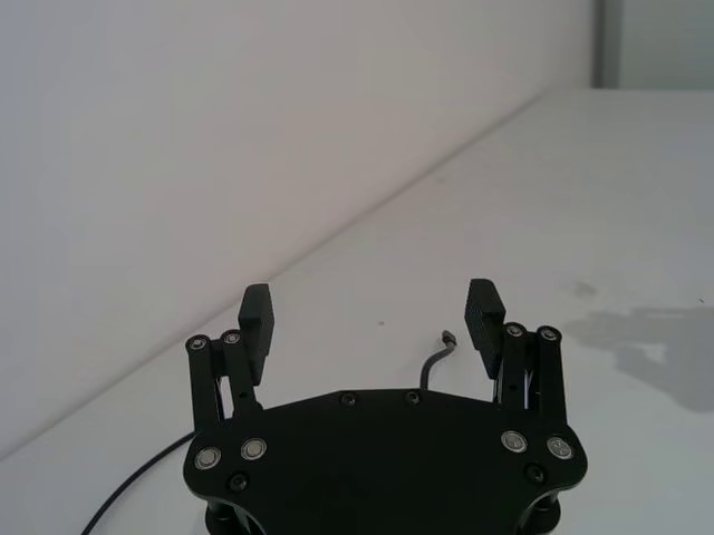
[INFO] foreground pick, the point at 334,44 vs the point at 376,328: the point at 376,328
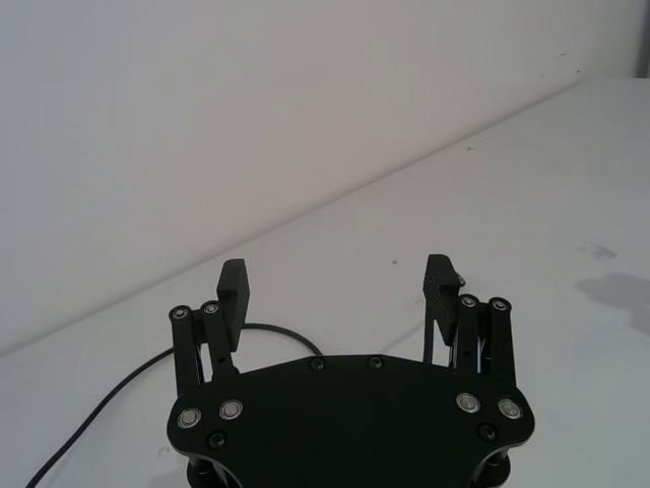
[INFO] foreground pick, the point at 215,193 vs the point at 133,19: the point at 133,19
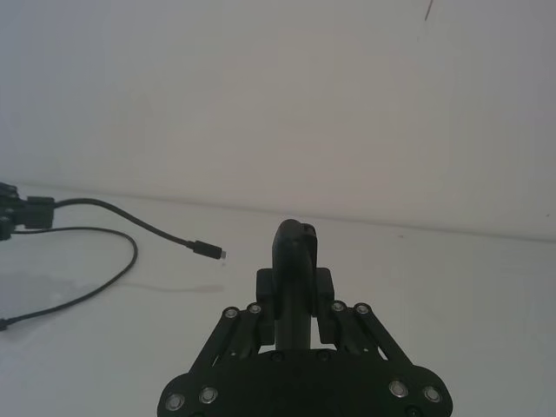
[INFO] foreground pick, the point at 289,268 vs the point at 201,391: the point at 201,391
